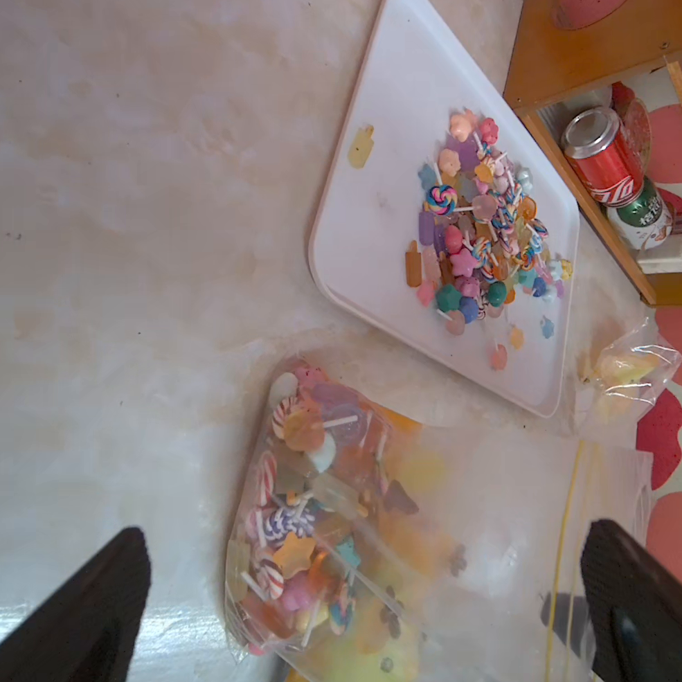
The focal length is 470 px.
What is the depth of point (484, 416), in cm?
45.9
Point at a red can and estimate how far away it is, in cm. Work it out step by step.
Position in the image: (611, 171)
Endpoints: (581, 113), (625, 204)
Span in the image = √((625 - 581)² + (204 - 113)²) = 101 px
Actual span ≈ 12.2 cm
Depth = focal length × actual span / span in the image = 470 × 12.2 / 101 = 56.8 cm
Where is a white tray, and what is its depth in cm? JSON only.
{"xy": [421, 78], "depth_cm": 41.1}
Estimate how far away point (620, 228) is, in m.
0.635
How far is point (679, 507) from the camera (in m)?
0.734
